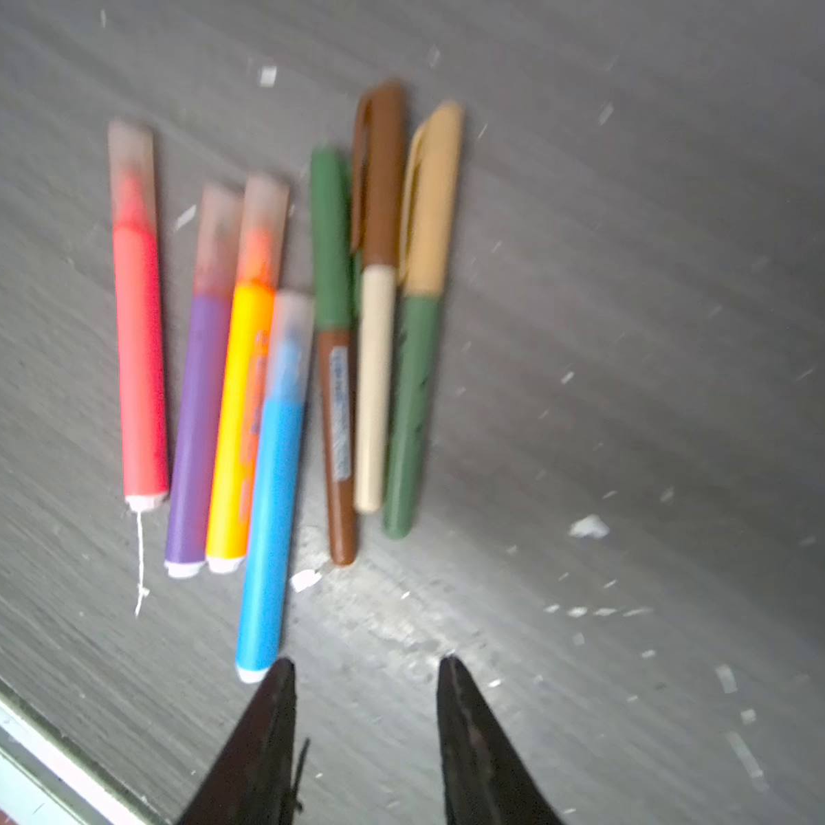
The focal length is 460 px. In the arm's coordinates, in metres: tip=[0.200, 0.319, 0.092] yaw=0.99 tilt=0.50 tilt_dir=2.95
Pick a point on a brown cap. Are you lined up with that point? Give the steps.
Brown cap: at (379, 122)
Where the gripper would land: (410, 560)
Gap right in the picture ~ -0.007 m
Gap up in the picture ~ 0.142 m
Picture right, in the arm's axes = (cos(yaw), sin(yaw)) = (cos(0.99), sin(0.99)) = (0.549, 0.836)
Picture up, in the arm's axes = (-sin(yaw), cos(yaw)) = (-0.836, 0.549)
Move = gap right * picture right + gap up * picture up = -0.007 * (0.549, 0.836) + 0.142 * (-0.836, 0.549) = (-0.123, 0.072) m
New position = tip + move = (0.200, 0.319) + (-0.123, 0.072) = (0.077, 0.391) m
Length of the move = sqrt((-0.123)**2 + 0.072**2) = 0.143 m
Lined up (within 0.02 m)? 0.143 >= 0.02, so no
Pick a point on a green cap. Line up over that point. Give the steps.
Green cap: at (328, 173)
Where the gripper would land: (410, 560)
Gap right in the picture ~ -0.025 m
Gap up in the picture ~ 0.128 m
Picture right, in the arm's axes = (cos(yaw), sin(yaw)) = (cos(0.99), sin(0.99)) = (0.549, 0.836)
Picture up, in the arm's axes = (-sin(yaw), cos(yaw)) = (-0.836, 0.549)
Move = gap right * picture right + gap up * picture up = -0.025 * (0.549, 0.836) + 0.128 * (-0.836, 0.549) = (-0.121, 0.049) m
New position = tip + move = (0.200, 0.319) + (-0.121, 0.049) = (0.079, 0.368) m
Length of the move = sqrt((-0.121)**2 + 0.049**2) = 0.131 m
Lined up before moving (within 0.02 m)? 0.131 >= 0.02, so no
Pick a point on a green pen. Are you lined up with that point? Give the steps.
Green pen: at (434, 150)
Where the gripper would land: (410, 560)
Gap right in the picture ~ 0.011 m
Gap up in the picture ~ 0.133 m
Picture right, in the arm's axes = (cos(yaw), sin(yaw)) = (cos(0.99), sin(0.99)) = (0.549, 0.836)
Picture up, in the arm's axes = (-sin(yaw), cos(yaw)) = (-0.836, 0.549)
Move = gap right * picture right + gap up * picture up = 0.011 * (0.549, 0.836) + 0.133 * (-0.836, 0.549) = (-0.105, 0.082) m
New position = tip + move = (0.200, 0.319) + (-0.105, 0.082) = (0.095, 0.401) m
Length of the move = sqrt((-0.105)**2 + 0.082**2) = 0.133 m
Lined up (within 0.02 m)? 0.133 >= 0.02, so no
